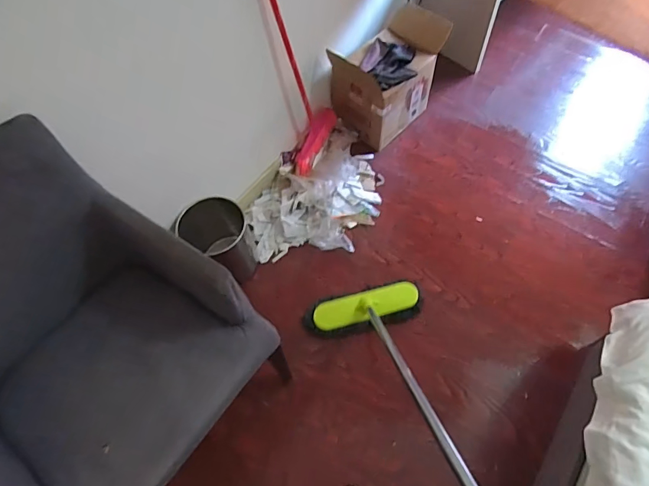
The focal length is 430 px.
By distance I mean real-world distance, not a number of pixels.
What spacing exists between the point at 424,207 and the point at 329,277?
1.566 ft

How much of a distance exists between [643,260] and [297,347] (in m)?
1.298

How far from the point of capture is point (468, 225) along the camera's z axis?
1.616 metres

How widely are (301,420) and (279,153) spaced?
1.008 meters

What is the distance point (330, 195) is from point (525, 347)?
0.876 meters

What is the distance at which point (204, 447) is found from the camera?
1.297 meters

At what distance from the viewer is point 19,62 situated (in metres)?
0.870

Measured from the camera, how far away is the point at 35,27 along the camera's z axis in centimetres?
87.5

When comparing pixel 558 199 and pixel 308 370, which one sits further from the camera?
pixel 558 199

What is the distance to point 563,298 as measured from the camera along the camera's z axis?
4.834 ft

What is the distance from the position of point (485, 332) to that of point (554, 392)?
27.4 cm

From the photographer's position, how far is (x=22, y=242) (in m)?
0.922

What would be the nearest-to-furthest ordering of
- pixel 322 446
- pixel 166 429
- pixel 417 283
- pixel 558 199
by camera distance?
pixel 166 429, pixel 322 446, pixel 417 283, pixel 558 199

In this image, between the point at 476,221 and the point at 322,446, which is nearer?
the point at 322,446

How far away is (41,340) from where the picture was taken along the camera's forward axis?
1.002 meters

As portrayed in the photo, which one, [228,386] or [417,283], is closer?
[228,386]

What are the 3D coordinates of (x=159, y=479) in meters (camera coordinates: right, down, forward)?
(-0.336, 0.488, 0.914)

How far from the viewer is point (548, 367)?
135.4 centimetres

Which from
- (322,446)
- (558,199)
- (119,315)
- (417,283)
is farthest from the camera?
(558,199)

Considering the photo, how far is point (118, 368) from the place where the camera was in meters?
1.006

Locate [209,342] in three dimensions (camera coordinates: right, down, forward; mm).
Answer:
(-264, 234, 1028)

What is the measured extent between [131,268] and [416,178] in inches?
44.72

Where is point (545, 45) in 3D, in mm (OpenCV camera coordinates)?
(1168, -1038, 2171)
